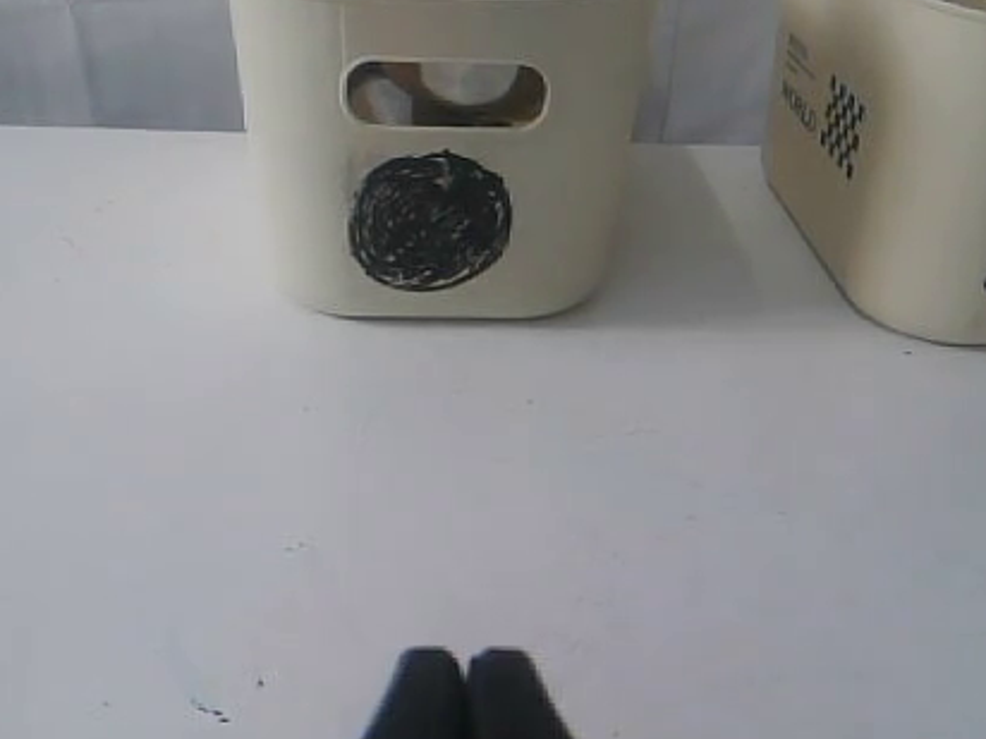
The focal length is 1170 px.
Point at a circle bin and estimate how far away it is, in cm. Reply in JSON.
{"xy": [396, 221], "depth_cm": 47.9}
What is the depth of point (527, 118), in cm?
46.6
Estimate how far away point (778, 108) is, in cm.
61.8
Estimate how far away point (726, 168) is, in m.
0.674
